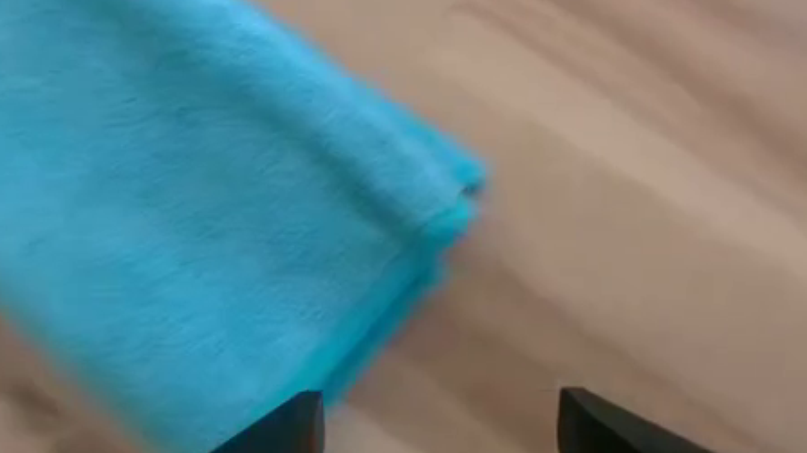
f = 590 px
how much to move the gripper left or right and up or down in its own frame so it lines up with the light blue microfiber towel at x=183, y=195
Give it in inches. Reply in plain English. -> The in-plane displacement from the gripper axis to the light blue microfiber towel at x=183, y=195 amounts to 2.6 in to the left and 1.2 in up.
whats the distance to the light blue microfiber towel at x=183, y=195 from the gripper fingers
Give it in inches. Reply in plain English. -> The gap from the gripper tips to the light blue microfiber towel at x=183, y=195 is around 3.6 in.
